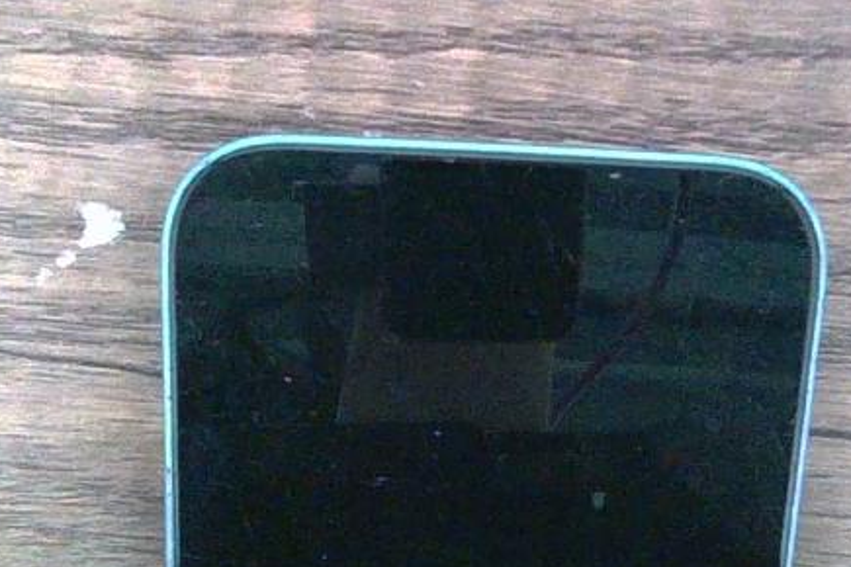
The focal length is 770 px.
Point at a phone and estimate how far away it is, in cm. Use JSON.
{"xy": [490, 386], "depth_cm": 8.4}
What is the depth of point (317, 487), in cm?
8.6
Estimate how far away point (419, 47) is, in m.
0.085
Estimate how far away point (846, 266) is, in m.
0.089
